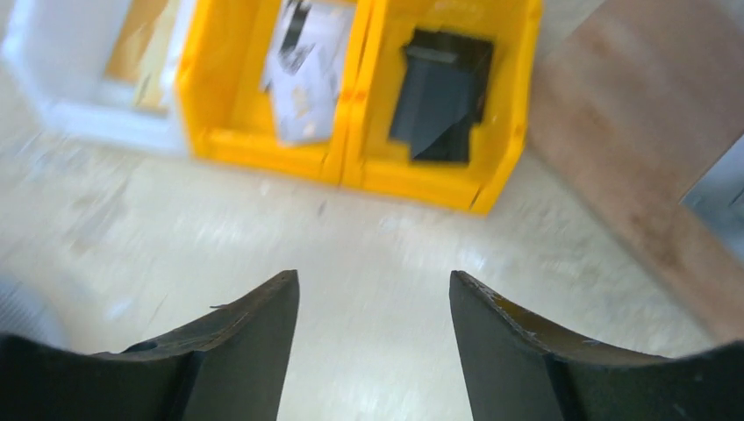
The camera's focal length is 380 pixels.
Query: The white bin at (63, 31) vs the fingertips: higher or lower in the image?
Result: Higher.
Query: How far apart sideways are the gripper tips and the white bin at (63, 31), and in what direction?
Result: 24.2cm to the left.
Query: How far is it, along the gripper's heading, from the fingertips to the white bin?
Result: Roughly 22.2cm.
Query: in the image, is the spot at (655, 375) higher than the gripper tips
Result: No.
